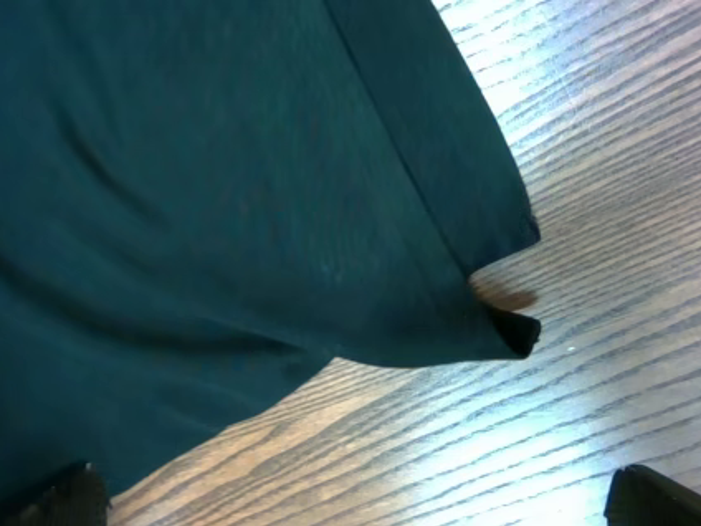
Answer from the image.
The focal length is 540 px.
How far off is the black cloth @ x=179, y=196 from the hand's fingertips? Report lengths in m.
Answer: 0.204 meters.
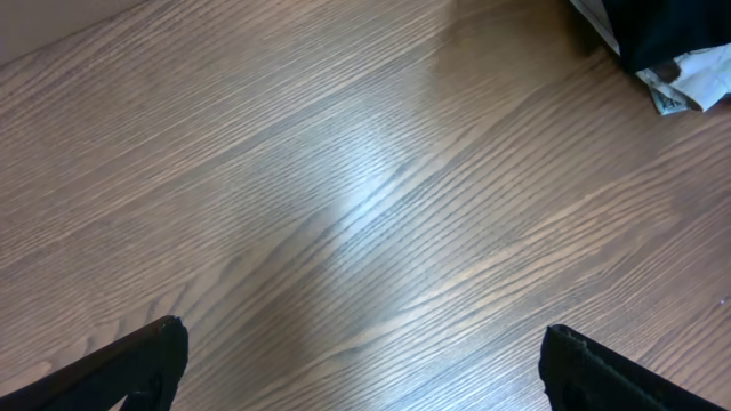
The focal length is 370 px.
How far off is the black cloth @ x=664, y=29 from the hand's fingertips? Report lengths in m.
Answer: 0.389 meters.
